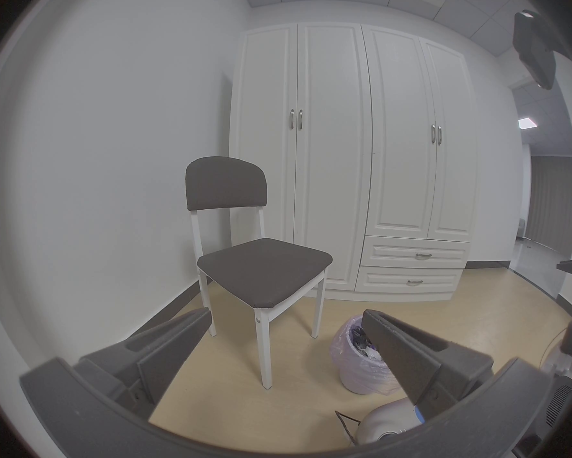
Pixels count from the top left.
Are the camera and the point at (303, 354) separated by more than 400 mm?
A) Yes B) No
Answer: A)
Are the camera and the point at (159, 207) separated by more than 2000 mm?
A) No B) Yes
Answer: A)
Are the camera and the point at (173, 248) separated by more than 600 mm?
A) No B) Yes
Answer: B)
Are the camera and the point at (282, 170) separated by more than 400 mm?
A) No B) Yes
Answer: B)
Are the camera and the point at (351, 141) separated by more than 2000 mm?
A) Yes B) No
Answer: B)
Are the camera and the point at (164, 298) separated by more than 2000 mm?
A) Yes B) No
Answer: B)
